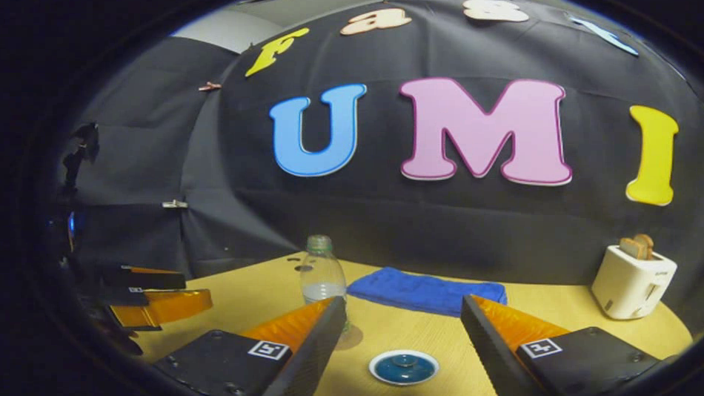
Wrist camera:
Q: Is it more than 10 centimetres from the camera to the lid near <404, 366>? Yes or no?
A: Yes.
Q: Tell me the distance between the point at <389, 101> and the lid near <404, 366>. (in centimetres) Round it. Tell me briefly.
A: Measured point to point, the point at <389, 101> and the lid near <404, 366> are 59 centimetres apart.
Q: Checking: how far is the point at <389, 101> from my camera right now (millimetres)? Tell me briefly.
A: In camera coordinates, the point at <389, 101> has a depth of 485 millimetres.
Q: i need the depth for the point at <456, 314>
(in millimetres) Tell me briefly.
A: The distance from the camera to the point at <456, 314> is 345 millimetres.
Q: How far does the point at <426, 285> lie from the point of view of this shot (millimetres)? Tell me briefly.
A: The camera is separated from the point at <426, 285> by 477 millimetres.
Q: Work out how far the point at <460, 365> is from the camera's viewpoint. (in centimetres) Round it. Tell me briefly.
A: From the lens, the point at <460, 365> is about 21 centimetres away.
